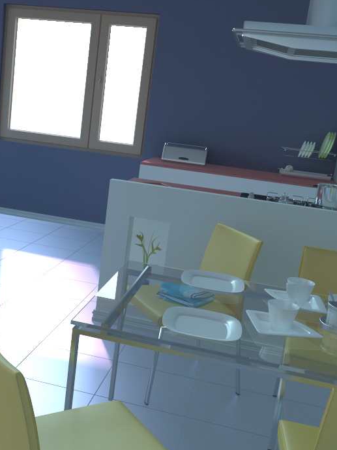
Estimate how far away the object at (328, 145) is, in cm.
466.0
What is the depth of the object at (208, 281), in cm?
210.4
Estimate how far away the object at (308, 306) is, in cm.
198.1
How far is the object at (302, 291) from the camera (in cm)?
198.9
